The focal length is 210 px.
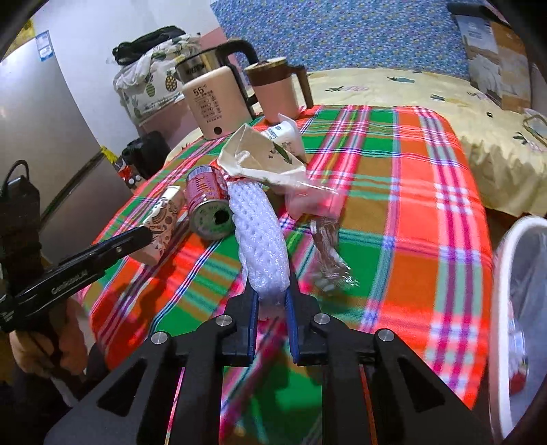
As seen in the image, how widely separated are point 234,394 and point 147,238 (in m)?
0.15

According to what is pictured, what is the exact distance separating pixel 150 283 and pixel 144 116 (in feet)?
4.10

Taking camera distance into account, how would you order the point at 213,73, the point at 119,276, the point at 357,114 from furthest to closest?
1. the point at 213,73
2. the point at 357,114
3. the point at 119,276

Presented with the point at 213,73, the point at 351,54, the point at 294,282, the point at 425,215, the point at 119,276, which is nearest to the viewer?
the point at 294,282

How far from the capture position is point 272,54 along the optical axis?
1.11m

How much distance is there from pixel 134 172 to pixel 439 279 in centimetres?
137.0

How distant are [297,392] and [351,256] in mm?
108

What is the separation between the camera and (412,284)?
122mm

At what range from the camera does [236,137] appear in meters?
0.19

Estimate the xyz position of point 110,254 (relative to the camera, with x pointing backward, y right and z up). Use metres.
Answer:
(-0.137, -0.128, -0.022)

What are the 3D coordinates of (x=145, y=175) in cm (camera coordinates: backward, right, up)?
(-108.8, -72.6, 30.9)

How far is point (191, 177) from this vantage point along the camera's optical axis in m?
0.23

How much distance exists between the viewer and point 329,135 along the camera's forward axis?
29.9 centimetres

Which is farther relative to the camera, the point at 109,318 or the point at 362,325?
the point at 109,318

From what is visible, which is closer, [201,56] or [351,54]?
[201,56]

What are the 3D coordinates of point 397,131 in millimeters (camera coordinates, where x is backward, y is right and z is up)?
(-256, 202, 147)

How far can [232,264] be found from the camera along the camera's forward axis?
0.19 metres

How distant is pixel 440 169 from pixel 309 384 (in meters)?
0.26

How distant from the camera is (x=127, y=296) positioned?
20.1 centimetres

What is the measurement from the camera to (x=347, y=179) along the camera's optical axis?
0.714ft

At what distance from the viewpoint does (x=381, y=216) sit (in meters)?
0.17

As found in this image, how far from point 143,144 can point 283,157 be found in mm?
1118
